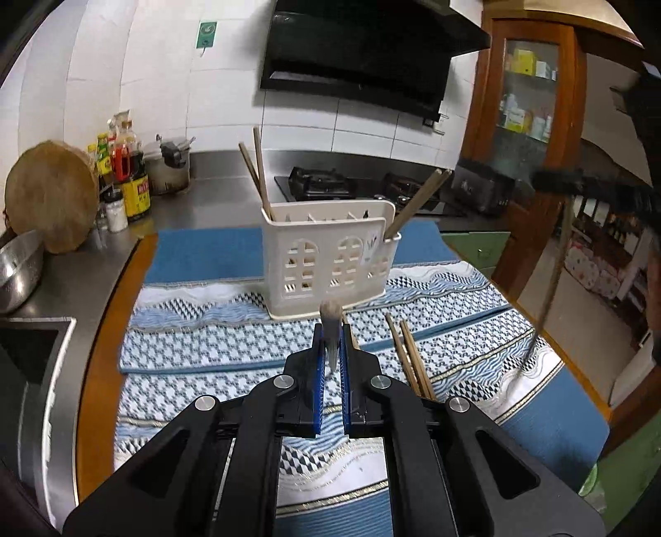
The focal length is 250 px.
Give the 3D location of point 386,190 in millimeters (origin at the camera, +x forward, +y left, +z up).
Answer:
(1077, -237, 342)

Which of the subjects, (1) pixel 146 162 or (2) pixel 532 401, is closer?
(2) pixel 532 401

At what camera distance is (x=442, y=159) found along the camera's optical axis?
4.372ft

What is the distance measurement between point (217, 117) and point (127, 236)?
25.03 inches

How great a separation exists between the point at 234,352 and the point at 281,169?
3.091 ft

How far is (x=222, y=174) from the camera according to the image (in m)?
0.962

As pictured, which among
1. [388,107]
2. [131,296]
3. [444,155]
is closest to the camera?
[131,296]

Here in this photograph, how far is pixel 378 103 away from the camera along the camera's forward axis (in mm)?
977

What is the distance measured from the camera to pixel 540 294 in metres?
1.370

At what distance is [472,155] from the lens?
4.234 feet

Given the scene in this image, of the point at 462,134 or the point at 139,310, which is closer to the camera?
the point at 139,310

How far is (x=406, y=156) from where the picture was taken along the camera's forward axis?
1248 mm

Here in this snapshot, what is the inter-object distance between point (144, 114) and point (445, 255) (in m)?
1.211

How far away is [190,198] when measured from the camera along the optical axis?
0.734 meters

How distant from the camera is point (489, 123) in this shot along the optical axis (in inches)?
44.23

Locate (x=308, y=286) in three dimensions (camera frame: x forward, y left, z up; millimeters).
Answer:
(332, 32, -25)

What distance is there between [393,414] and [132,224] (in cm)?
77.2
